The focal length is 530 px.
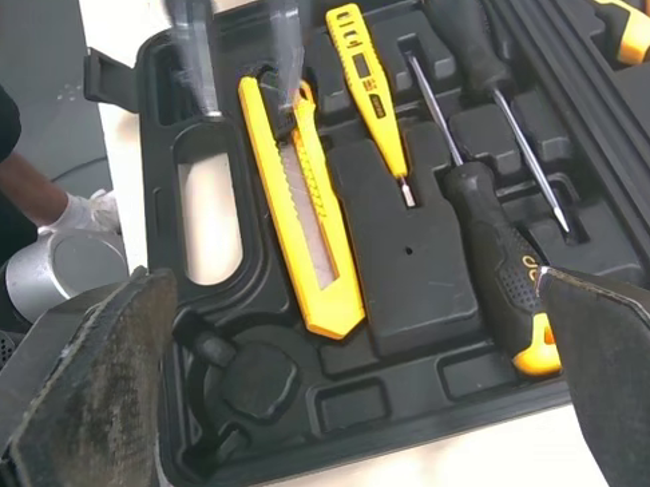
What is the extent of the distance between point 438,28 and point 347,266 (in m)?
0.135

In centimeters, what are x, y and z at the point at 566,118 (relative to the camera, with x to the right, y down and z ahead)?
(10.0, -5.2, 21.8)

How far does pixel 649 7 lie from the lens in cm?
23.8

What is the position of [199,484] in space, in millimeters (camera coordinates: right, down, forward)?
(-44, 84, 183)

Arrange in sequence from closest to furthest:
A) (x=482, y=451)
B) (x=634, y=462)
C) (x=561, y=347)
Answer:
(x=634, y=462), (x=561, y=347), (x=482, y=451)

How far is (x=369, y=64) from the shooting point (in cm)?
25.1

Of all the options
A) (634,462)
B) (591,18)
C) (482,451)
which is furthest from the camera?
(591,18)

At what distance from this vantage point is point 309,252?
0.716 feet

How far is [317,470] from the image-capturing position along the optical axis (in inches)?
7.21

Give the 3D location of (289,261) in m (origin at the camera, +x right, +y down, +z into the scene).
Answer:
(-0.015, 0.007, 0.213)

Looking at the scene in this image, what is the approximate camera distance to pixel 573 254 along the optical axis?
0.634 feet

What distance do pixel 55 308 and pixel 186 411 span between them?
135 mm

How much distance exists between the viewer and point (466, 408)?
0.595 ft

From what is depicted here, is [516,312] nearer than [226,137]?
Yes

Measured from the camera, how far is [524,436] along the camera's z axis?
18.3 centimetres

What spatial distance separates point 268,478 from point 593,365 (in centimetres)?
13.2

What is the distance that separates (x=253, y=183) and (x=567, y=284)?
0.542ft

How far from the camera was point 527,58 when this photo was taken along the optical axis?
234 millimetres

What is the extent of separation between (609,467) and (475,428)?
0.107 m

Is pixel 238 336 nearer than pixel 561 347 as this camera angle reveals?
No

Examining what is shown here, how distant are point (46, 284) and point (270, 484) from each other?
0.293 meters

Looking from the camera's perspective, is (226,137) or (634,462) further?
(226,137)

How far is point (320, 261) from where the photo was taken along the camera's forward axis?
216 millimetres
